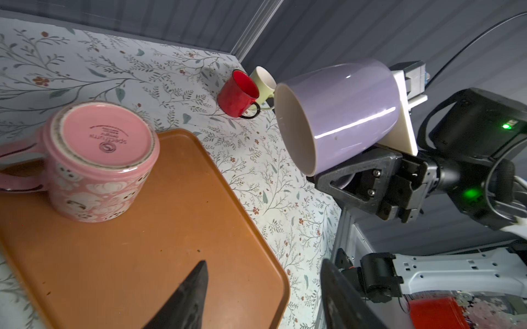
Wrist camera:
In the image, to move the lilac mug at (342, 114) to the orange tray at (136, 256), is the direction down or up? Answer: down
Which way, right or left, should the pink patterned mug at (105, 162) be shifted to be centred horizontally in the image? Answer: right
Taking the red mug at (238, 96) as the fixed target, in which direction, right or left, must the orange tray at (136, 256) travel within the frame? Answer: right
what's the camera-frame offset from the lilac mug at (342, 114) to the red mug at (238, 96) (left/right, up/down, forward/back)? Answer: left: 12.4 centimetres / up: 12.6 centimetres / forward: 33.1 centimetres
Does the lilac mug at (342, 114) have a width larger than 20 centimetres? Answer: no
